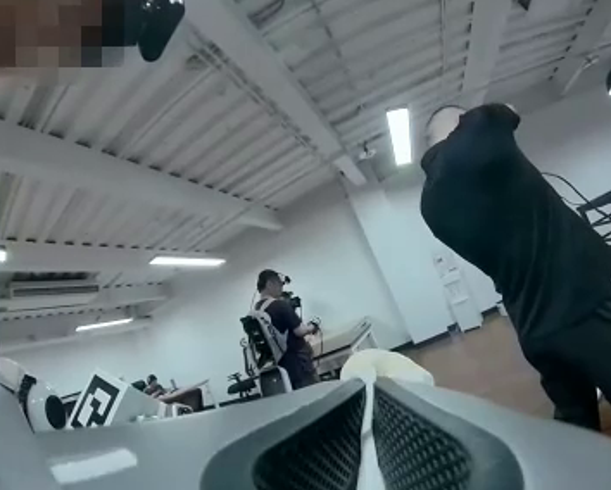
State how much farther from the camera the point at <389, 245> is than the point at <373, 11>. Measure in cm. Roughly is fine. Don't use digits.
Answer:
Two hundred twelve centimetres.
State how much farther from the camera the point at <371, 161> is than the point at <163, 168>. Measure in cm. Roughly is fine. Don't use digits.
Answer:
One hundred twenty-nine centimetres.
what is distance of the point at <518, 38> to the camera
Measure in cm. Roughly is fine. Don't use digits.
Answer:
One hundred eighty-one centimetres.
